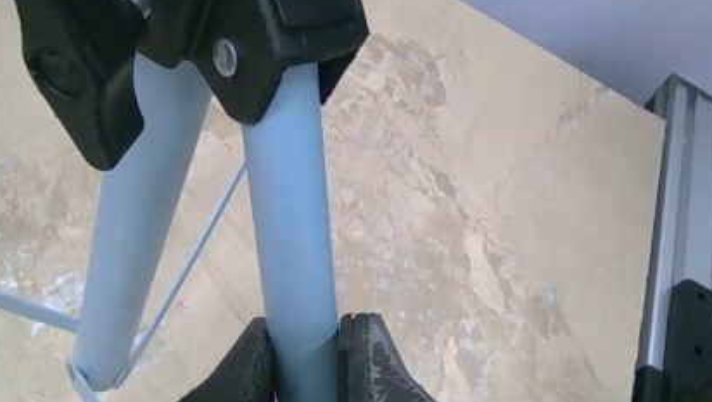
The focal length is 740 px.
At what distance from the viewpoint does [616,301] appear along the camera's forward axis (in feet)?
1.45

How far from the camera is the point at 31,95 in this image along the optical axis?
375 mm

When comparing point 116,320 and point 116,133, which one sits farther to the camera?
point 116,320

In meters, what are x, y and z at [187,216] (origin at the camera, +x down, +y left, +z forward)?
(0.008, 0.084, 0.370)

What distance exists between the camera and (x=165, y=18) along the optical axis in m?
0.11

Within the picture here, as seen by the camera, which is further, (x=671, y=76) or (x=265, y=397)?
(x=671, y=76)

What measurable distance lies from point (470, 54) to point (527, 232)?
0.468ft

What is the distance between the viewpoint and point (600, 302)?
0.44 metres

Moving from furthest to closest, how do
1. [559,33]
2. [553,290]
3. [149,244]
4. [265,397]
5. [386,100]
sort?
1. [559,33]
2. [386,100]
3. [553,290]
4. [149,244]
5. [265,397]

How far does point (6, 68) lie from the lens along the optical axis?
1.240ft

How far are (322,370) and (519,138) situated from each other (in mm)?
382

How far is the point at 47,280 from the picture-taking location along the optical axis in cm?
32.7

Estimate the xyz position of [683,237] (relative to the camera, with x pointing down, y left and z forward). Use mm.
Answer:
(24, -218, 492)

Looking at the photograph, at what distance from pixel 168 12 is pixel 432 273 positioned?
0.31 m

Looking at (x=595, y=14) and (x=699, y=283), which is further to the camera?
(x=595, y=14)

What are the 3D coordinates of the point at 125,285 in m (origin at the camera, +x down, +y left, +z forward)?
(0.022, 0.059, 0.190)

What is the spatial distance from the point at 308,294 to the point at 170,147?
0.04 meters

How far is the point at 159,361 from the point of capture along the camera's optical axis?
326 millimetres

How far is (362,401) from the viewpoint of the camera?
0.10 m

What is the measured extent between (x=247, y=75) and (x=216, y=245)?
26.6 cm

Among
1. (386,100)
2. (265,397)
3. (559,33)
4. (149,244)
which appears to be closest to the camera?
(265,397)

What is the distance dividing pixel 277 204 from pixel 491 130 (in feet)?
1.25

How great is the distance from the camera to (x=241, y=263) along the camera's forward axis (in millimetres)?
367
